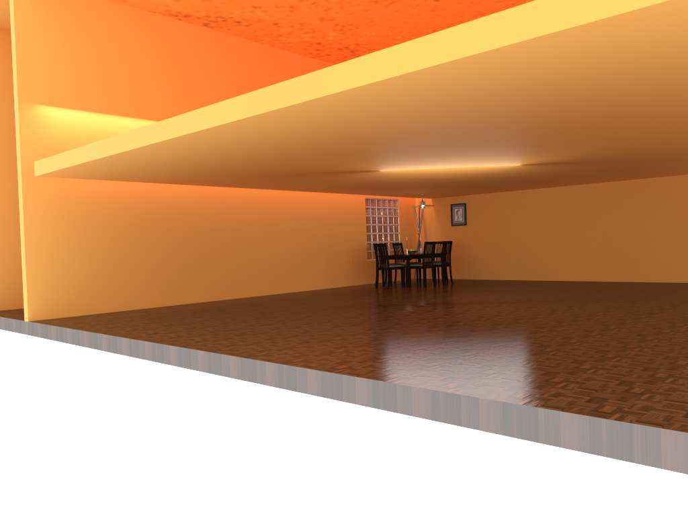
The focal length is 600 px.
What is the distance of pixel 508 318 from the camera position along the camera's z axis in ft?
19.7

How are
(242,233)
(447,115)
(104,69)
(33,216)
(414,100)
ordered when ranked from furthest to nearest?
(242,233) → (104,69) → (33,216) → (447,115) → (414,100)

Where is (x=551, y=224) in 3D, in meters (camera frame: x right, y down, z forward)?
(3.81, -0.62, 10.96)

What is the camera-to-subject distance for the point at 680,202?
9490mm

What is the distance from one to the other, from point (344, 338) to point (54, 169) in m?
3.86

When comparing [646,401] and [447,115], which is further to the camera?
[447,115]

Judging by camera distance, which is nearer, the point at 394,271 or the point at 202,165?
the point at 202,165

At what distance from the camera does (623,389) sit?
3072 mm

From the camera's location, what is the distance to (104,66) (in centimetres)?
795

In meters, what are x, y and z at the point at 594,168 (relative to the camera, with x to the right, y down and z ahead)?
(3.39, -1.22, 8.08)

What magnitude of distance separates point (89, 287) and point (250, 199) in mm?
2967

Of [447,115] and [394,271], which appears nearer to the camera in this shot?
[447,115]

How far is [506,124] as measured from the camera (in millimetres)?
4784

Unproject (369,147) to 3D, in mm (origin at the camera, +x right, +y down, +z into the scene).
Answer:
(247, -1053, 5679)

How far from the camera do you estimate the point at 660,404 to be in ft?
9.09

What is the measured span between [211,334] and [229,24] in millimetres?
5489

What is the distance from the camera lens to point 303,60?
10.6 m

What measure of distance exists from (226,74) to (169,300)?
366cm

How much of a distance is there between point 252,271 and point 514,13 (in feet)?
24.4

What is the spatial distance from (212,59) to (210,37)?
0.32 meters

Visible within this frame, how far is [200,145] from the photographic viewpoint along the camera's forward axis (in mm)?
5244

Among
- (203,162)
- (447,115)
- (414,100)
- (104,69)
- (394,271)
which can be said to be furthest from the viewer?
(394,271)

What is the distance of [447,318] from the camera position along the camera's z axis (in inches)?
243
